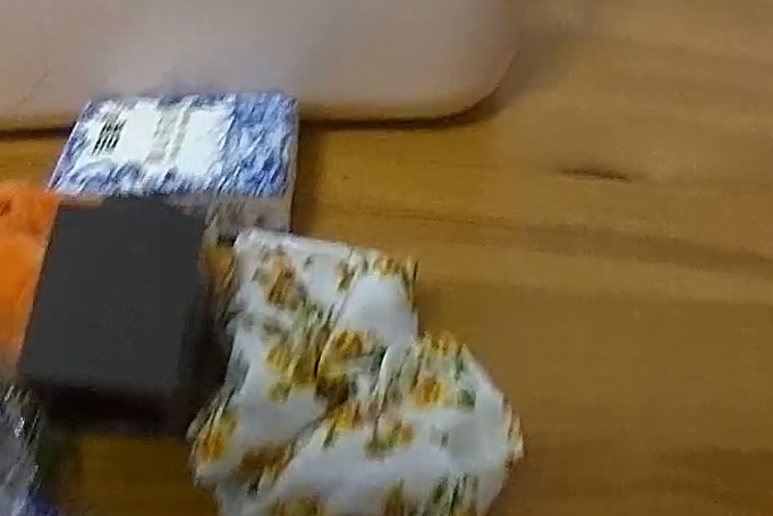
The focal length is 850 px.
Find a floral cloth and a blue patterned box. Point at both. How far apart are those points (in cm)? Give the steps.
Floral cloth: pixel (346, 413), depth: about 15.7 cm
Blue patterned box: pixel (207, 152), depth: about 20.8 cm
Offset across the image: about 7.8 cm
Depth offset = 20.8 - 15.7 = 5.1 cm
Straight-line distance = sqrt(offset across the image^2 + depth offset^2) = sqrt(7.8^2 + 5.1^2) = 9.3 cm
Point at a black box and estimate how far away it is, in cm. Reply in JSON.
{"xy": [119, 326], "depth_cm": 15.3}
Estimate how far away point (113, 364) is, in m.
0.15
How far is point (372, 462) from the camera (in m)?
0.15
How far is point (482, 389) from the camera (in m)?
0.17
